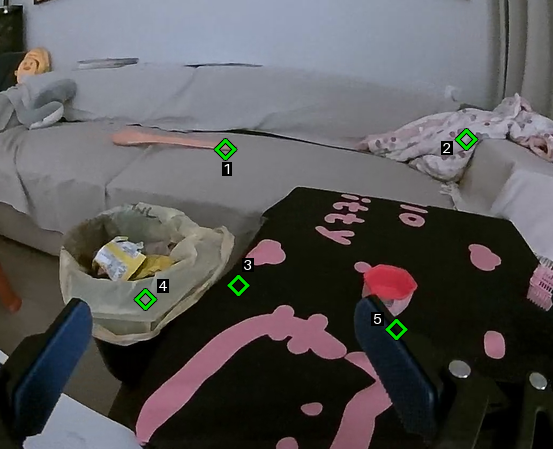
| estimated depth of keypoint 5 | 92 millimetres |
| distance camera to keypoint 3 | 428 millimetres |
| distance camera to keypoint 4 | 365 millimetres |
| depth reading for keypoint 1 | 1048 millimetres |
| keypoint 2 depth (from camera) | 910 millimetres |
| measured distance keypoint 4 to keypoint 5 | 339 millimetres |
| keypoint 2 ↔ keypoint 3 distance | 897 millimetres |
